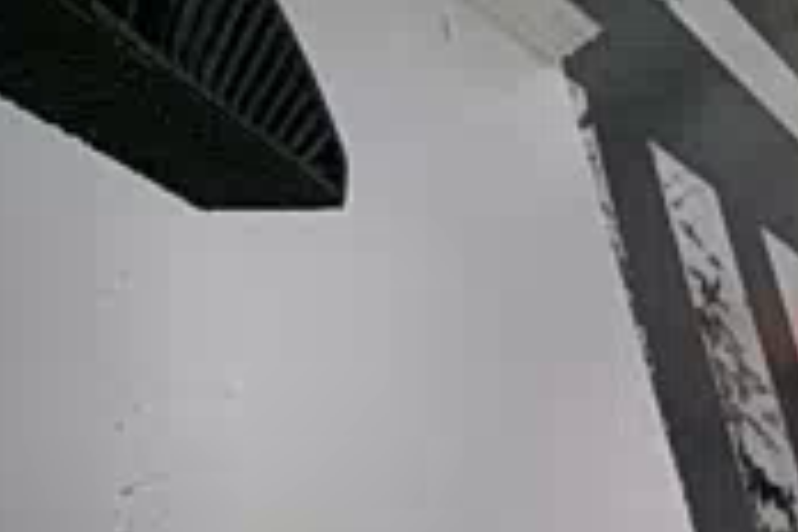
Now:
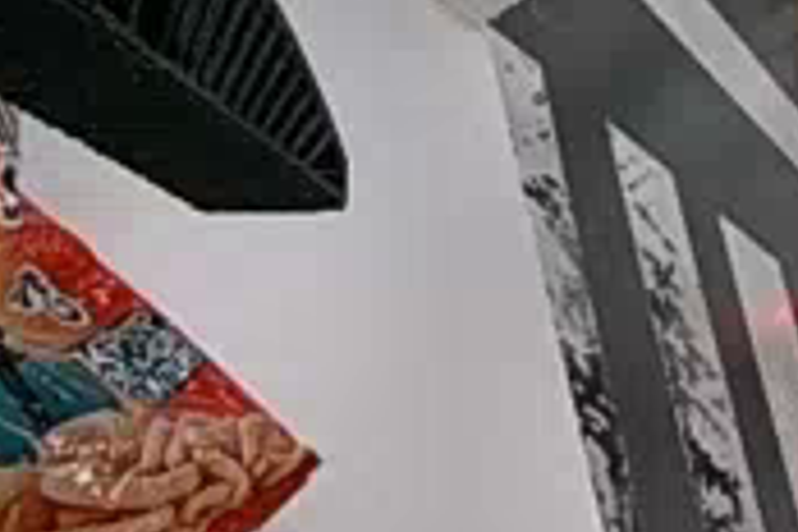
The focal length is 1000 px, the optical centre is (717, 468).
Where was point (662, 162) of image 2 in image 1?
[705, 180]
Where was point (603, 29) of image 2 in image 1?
[641, 50]
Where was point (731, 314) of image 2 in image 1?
[778, 327]
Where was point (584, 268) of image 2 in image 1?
[634, 287]
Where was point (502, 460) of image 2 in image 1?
[604, 500]
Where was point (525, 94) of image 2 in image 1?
[573, 119]
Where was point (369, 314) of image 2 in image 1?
[474, 360]
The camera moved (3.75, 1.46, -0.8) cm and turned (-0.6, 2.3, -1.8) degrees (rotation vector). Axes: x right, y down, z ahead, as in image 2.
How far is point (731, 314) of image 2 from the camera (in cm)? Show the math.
In image 1: (778, 327)
Lens distortion: small
With the camera's turn undone = (778, 327) rotated by (0.6, -2.3, 1.8) degrees = (742, 318)
Shift in x = 742 - 731 = 11 px
Pixels from centre = 742 - 717 = 25 px
Depth = (focal length * move right - pixels from centre * move ahead) / shift = (1000 * 3.75 - 25 * (-0.8)) / 11 = (3750 - (-20)) / 11 = 3770 / 11 = 342.7 cm
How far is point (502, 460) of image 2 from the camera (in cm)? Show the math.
In image 1: (604, 500)
Lens distortion: small
With the camera's turn undone = (604, 500) rotated by (0.6, -2.3, 1.8) degrees = (562, 485)
Shift in x = 562 - 502 = 60 px
Pixels from centre = 562 - 717 = -155 px
Depth = (focal length * move right - pixels from centre * move ahead) / shift = (1000 * 3.75 - (-155) * (-0.8)) / 60 = (3750 - 124) / 60 = 3626 / 60 = 60.4 cm
